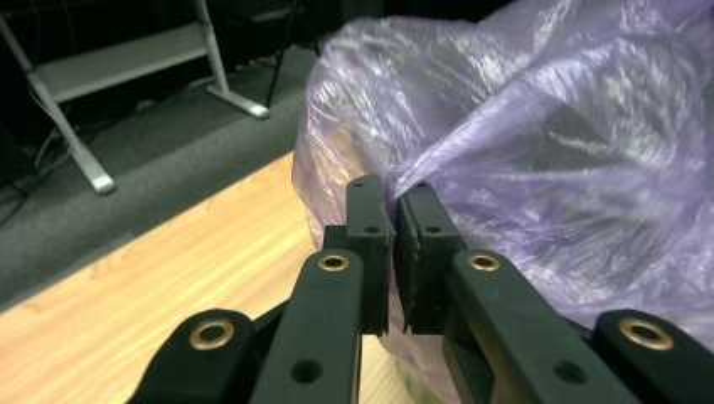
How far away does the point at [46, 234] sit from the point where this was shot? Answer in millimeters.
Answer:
It's roughly 1259 mm from the lens.
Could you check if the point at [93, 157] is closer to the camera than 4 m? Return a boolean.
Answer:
True
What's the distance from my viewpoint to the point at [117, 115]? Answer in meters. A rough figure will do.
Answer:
Depth: 1.80 m.
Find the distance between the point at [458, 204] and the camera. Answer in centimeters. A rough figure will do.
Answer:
That's 14 cm.
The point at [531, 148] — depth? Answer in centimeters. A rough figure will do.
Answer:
I'd say 15 cm.
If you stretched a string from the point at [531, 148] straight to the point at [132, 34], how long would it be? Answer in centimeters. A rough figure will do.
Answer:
Close to 203 cm.
